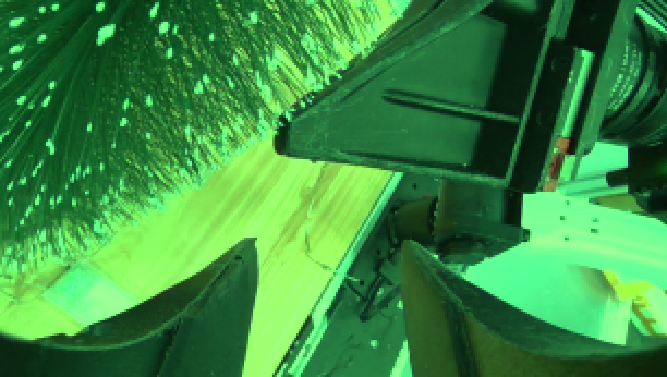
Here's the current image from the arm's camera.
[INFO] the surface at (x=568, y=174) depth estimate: 15cm
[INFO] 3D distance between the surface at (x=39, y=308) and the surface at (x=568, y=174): 33cm
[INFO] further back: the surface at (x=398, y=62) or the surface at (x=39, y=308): the surface at (x=39, y=308)
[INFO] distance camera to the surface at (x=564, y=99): 14cm
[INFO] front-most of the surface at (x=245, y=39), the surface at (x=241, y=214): the surface at (x=245, y=39)
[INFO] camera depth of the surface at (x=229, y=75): 12cm
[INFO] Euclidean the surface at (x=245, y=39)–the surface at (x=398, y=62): 5cm
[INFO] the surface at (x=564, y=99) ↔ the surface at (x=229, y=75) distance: 11cm
